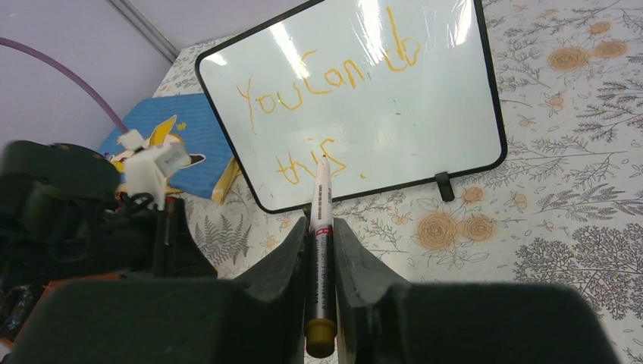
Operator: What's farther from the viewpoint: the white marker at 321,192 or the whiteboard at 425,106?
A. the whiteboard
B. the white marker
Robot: A.
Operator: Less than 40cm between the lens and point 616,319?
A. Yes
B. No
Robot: A.
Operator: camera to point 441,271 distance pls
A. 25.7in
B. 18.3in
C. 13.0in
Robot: C.
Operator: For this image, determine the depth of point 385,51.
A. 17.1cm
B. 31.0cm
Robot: B.
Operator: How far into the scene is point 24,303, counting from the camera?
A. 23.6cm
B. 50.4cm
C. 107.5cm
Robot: B.
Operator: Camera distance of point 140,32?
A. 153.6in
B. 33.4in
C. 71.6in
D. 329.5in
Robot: B.
